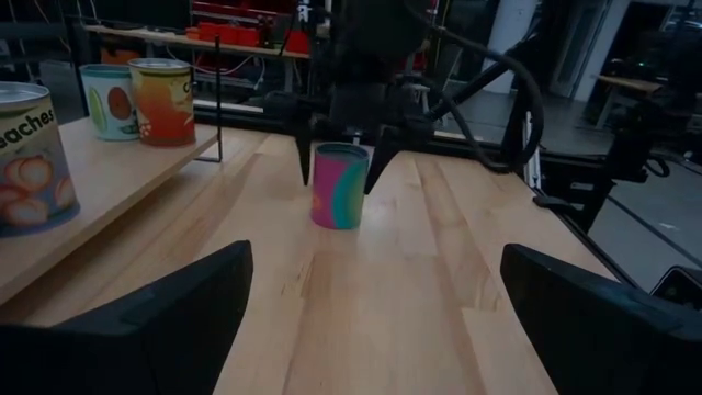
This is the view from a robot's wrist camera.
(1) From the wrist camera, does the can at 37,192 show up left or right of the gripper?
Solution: left
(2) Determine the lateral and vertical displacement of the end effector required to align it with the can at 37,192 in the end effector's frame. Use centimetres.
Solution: 24.5 centimetres to the left; 2.8 centimetres down
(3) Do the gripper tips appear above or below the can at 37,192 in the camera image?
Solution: below
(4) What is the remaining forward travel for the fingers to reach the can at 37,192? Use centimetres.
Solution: 15.0 centimetres
